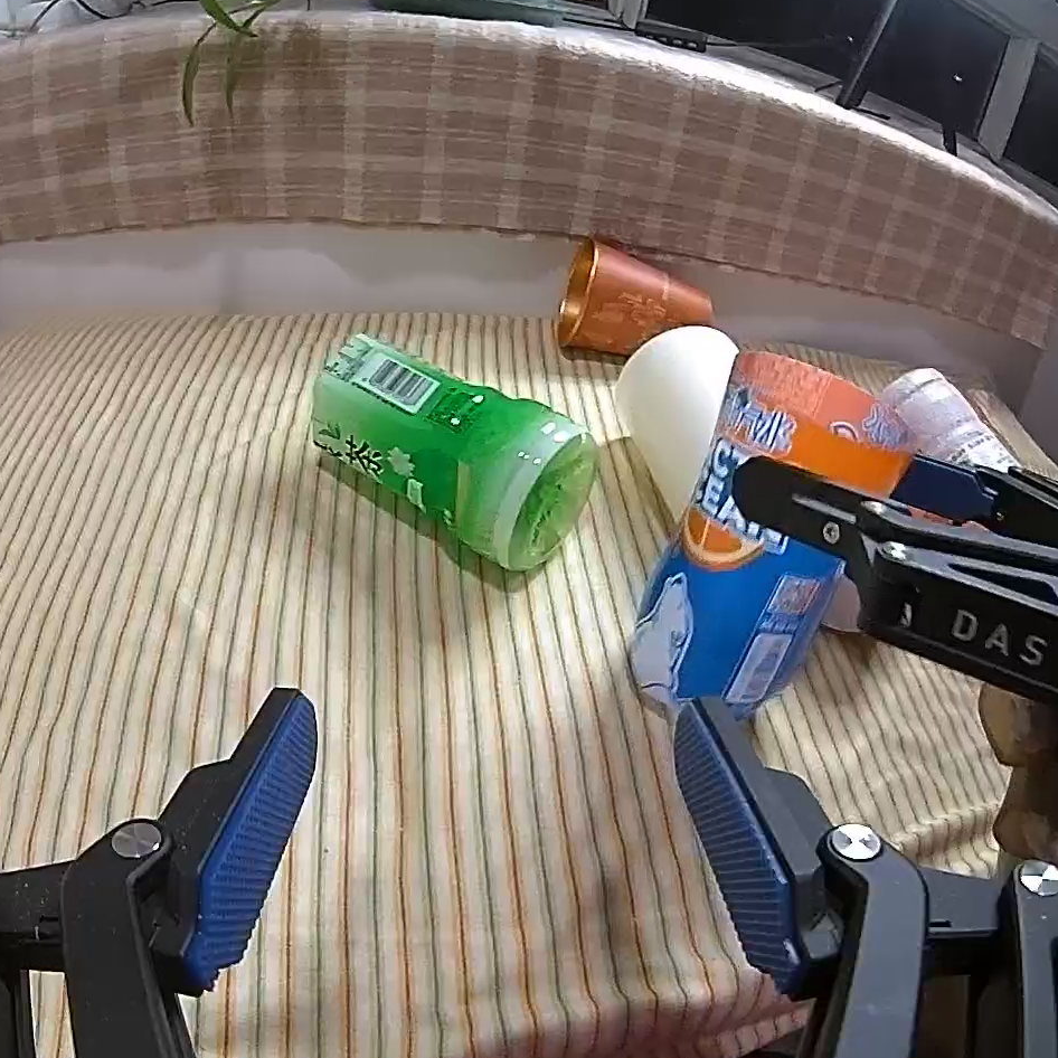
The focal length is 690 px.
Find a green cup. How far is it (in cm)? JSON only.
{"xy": [454, 460], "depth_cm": 26.6}
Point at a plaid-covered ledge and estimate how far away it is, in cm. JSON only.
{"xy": [488, 135], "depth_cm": 36.4}
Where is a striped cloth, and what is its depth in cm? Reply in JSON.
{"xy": [96, 550], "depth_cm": 26.8}
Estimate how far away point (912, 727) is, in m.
0.261
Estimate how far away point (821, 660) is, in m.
0.284
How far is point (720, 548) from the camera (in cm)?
20.0
